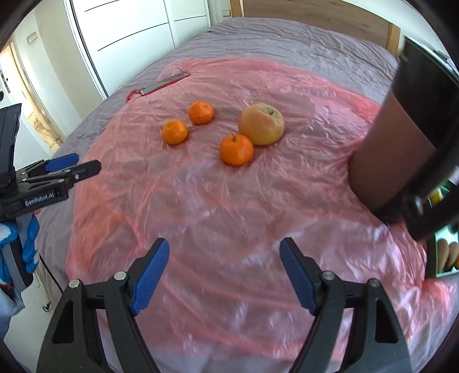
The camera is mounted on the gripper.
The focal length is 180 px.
Operator: Determine the physical width of the tangerine near (236, 148). Measure in cm. A rough figure will do.
Robot: 5
Operator: So how far away from us is the apple in this picture? Measure in cm. A rough figure will do.
Robot: 24
